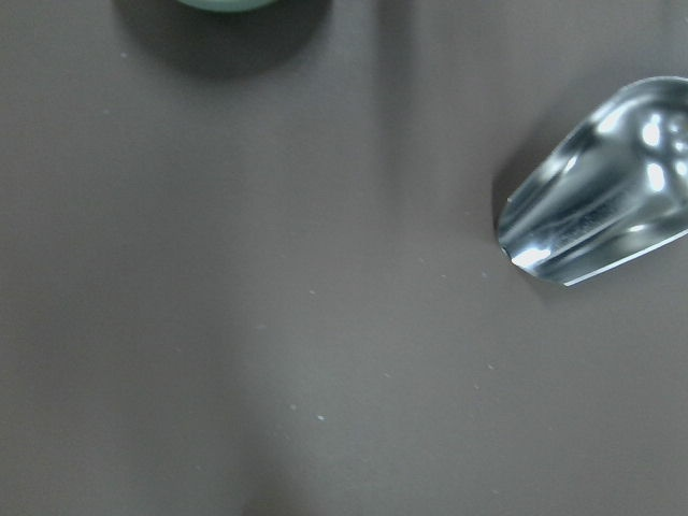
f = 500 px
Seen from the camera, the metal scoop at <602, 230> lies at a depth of 0.326 m.
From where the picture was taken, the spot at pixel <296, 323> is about 0.325 m away.
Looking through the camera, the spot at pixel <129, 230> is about 0.312 m away.
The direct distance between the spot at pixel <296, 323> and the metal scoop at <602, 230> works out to 0.210 m.
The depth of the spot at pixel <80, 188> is 0.308 m.
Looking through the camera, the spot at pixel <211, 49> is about 0.312 m away.
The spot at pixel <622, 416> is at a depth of 0.351 m.
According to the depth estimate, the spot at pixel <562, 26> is 0.334 m from the camera.
